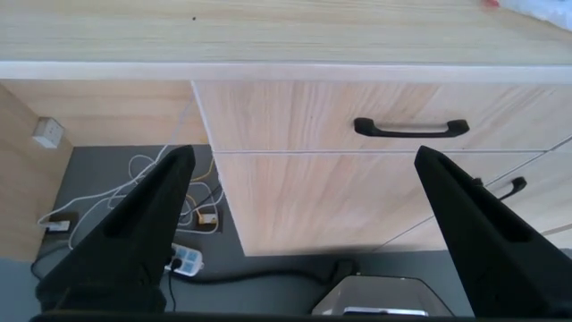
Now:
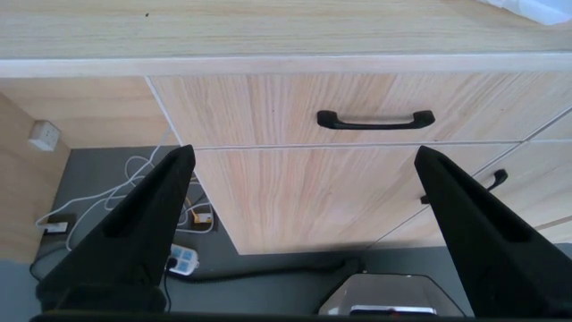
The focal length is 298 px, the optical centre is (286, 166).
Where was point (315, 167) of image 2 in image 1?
[339, 172]
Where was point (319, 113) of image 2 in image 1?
[356, 120]
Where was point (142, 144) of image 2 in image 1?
[148, 143]
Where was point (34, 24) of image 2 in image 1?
[80, 25]
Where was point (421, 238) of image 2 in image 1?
[427, 242]
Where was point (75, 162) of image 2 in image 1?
[78, 160]
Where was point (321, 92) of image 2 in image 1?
[362, 100]
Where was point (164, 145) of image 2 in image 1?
[172, 144]
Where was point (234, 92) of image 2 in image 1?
[277, 98]
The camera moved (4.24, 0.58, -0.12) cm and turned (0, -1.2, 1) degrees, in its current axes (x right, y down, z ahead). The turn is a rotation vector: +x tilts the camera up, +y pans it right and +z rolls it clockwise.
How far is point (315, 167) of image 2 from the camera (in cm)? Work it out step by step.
In image 1: (339, 172)
Lens distortion: small
With the camera's turn undone = (339, 172) rotated by (0, 1.2, -1) degrees = (346, 171)
Parallax in x = 346 - 315 = 31 px
Pixels from centre = 346 - 286 = 60 px
Depth = (focal length * move right - pixels from centre * move ahead) / parallax = (298 * 4.24 - 60 * (-0.12)) / 31 = (1263.52 - (-7.2)) / 31 = 1270.72 / 31 = 41.0 cm
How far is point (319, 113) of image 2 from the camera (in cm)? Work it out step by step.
In image 1: (356, 120)
Lens distortion: small
With the camera's turn undone = (356, 120) rotated by (0, 1.2, -1) degrees = (362, 118)
Parallax in x = 362 - 319 = 43 px
Pixels from centre = 362 - 286 = 76 px
Depth = (focal length * move right - pixels from centre * move ahead) / parallax = (298 * 4.24 - 76 * (-0.12)) / 43 = (1263.52 - (-9.12)) / 43 = 1272.64 / 43 = 29.6 cm
